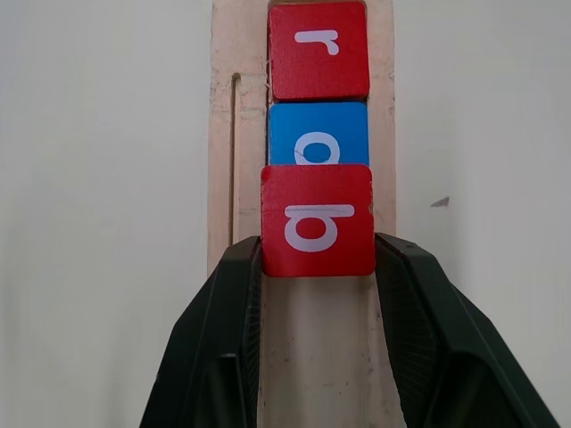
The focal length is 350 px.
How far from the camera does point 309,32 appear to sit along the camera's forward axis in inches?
3.94

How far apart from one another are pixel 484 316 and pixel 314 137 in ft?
0.20

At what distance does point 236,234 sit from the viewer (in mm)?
109

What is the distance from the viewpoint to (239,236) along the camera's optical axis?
0.356 feet

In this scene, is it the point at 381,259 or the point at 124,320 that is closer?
the point at 381,259

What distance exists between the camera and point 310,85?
99 mm

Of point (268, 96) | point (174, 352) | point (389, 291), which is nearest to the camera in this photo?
point (174, 352)

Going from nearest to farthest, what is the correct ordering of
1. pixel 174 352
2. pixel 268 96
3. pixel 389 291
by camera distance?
pixel 174 352
pixel 389 291
pixel 268 96

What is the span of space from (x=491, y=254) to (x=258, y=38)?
0.400ft

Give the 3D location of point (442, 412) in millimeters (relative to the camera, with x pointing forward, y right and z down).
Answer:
(64, 30, 37)

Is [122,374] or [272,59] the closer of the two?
[272,59]

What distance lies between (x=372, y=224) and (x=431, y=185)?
0.185 ft

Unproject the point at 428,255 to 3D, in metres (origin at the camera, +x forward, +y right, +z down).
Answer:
(0.078, 0.033, 0.009)

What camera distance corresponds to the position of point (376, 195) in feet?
0.39

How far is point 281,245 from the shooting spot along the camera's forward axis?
0.10 metres

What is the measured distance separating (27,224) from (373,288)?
0.13 meters

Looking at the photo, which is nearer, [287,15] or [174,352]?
[174,352]

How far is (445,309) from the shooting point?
0.06 m

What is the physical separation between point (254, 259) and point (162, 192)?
0.07m

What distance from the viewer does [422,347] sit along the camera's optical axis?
6.6cm

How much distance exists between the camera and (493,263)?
0.463ft

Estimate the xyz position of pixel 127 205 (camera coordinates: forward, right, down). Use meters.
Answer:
(0.137, -0.060, -0.003)

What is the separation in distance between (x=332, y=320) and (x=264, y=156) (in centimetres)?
5.6
